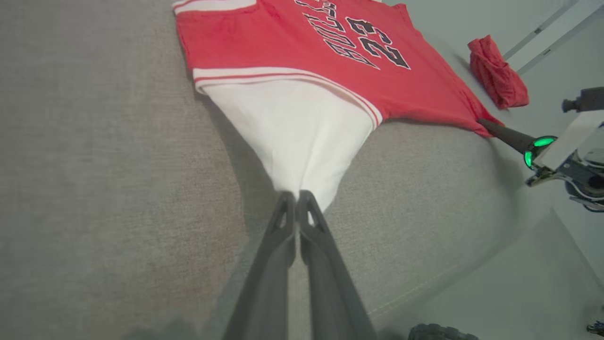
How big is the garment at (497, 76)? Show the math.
Real size ≈ 16.0 cm
Endpoints: (472, 40), (518, 106)
Size in pixels = √((518 - 472)² + (106 - 40)²) = 80 px
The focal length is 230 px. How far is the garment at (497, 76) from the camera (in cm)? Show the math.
Distance from the camera = focal length · real size / size in pixels = 230 · 16.0 / 80 = 46.0 cm
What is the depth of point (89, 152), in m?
0.11
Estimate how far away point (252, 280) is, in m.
0.06
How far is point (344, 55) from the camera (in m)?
0.25
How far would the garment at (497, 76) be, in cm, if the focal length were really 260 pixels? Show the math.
Distance from the camera = focal length · real size / size in pixels = 260 · 16.0 / 80 = 52.0 cm
